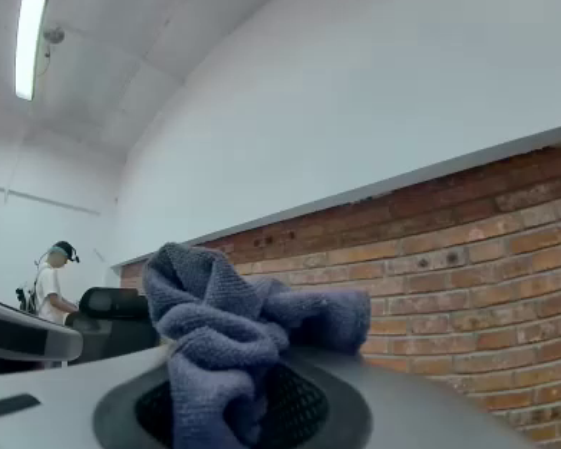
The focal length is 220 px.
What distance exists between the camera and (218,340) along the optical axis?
0.208ft

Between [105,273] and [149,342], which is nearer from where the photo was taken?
[149,342]

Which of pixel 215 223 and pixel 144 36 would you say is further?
pixel 144 36

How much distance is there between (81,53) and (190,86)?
3.940 ft

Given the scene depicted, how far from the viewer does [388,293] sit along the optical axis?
0.644m

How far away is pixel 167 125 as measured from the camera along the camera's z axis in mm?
1836

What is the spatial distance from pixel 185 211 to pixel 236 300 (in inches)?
49.67

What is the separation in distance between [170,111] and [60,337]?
2.401 m

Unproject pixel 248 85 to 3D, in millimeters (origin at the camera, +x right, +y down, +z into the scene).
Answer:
(-152, -783, 1092)

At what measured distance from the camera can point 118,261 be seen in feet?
6.537

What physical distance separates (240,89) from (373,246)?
3.597 feet

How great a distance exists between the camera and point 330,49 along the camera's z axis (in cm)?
79.0

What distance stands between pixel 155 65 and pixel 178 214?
164.7 cm

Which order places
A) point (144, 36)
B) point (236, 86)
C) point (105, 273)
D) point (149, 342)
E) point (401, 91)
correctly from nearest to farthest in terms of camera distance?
point (401, 91) → point (149, 342) → point (236, 86) → point (144, 36) → point (105, 273)

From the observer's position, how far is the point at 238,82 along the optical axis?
1165 mm

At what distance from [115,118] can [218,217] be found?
245.8 cm

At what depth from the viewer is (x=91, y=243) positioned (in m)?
2.220

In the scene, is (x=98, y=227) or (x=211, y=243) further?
(x=98, y=227)

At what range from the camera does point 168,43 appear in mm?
1454

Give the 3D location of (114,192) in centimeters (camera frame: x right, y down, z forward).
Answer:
(-245.6, -49.4, 262.7)

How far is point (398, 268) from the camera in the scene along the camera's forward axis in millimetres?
645

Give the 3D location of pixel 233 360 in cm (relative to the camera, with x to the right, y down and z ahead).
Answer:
(-1.4, 4.5, 6.3)

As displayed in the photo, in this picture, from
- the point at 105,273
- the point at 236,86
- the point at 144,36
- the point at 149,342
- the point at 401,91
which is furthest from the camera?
the point at 105,273
